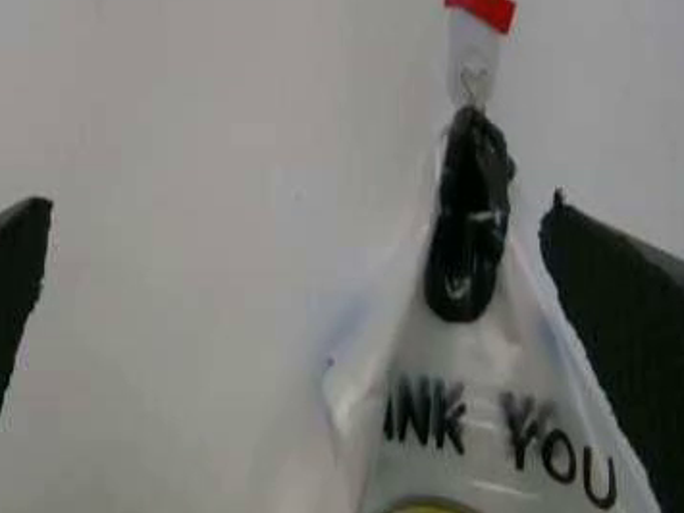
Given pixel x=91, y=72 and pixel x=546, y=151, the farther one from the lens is pixel x=546, y=151.
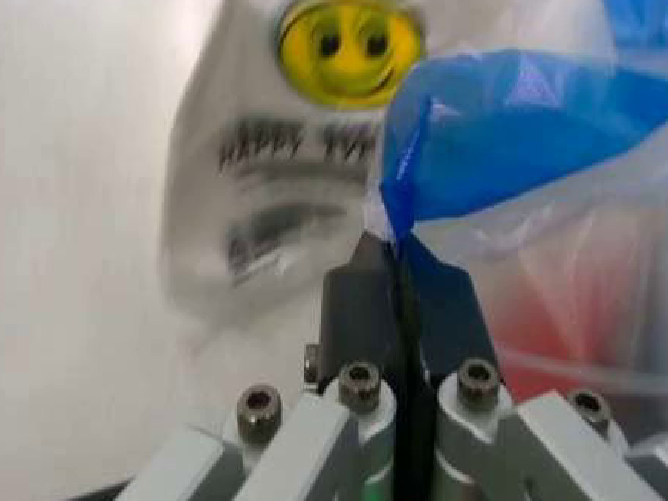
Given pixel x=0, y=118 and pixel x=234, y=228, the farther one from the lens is pixel x=234, y=228.
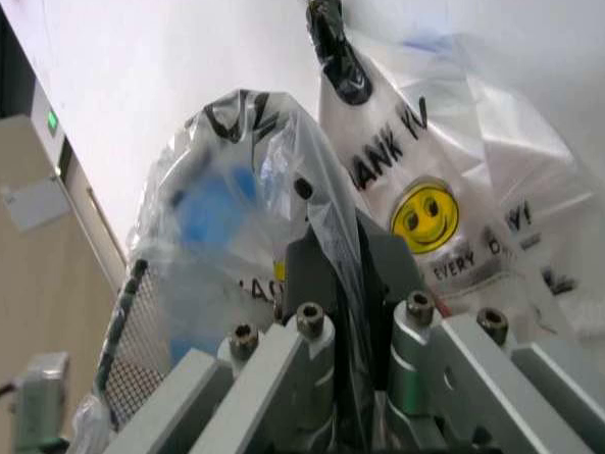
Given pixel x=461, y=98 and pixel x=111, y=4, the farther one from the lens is pixel x=111, y=4.
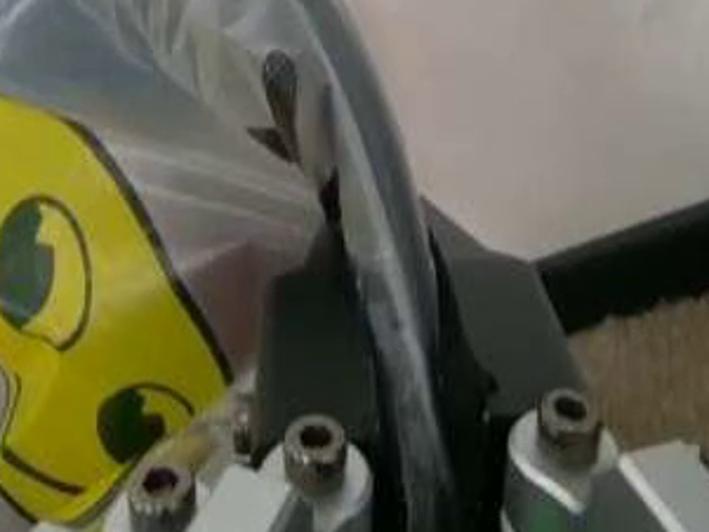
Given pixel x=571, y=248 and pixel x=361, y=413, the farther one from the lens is pixel x=571, y=248.
